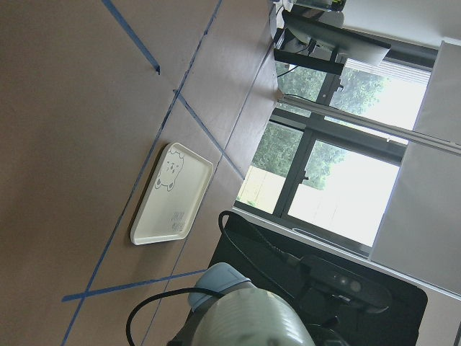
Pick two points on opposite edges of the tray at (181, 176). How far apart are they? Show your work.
Actual span: about 22.5 cm
Opposite edges: (155, 242), (191, 151)
Span in pixels = sqrt((191 - 155)^2 + (242 - 151)^2) = 98 px
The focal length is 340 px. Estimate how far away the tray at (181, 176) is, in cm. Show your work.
Distance from the camera = focal length * actual span / span in pixels = 340 * 22.5 / 98 = 78.1 cm
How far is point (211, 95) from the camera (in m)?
0.79
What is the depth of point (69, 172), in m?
0.44
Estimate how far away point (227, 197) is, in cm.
124.2
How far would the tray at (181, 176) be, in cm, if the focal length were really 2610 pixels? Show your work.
Distance from the camera = focal length * actual span / span in pixels = 2610 * 22.5 / 98 = 599.2 cm
